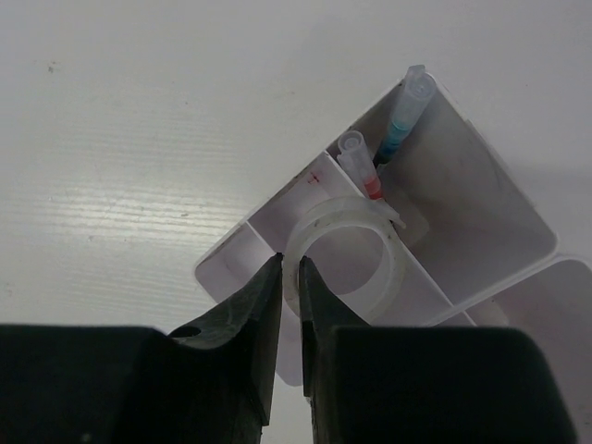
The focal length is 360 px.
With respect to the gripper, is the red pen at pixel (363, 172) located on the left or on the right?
right
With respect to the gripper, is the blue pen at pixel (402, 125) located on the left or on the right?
right
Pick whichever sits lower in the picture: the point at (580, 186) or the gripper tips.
The gripper tips.
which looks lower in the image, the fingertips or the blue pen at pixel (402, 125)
The fingertips.
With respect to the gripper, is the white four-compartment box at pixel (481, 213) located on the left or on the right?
right
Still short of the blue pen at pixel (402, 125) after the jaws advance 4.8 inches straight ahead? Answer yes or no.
No.
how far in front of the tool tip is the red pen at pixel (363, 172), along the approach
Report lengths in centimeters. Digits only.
4.3
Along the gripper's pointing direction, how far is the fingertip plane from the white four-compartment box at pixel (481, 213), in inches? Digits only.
1.6
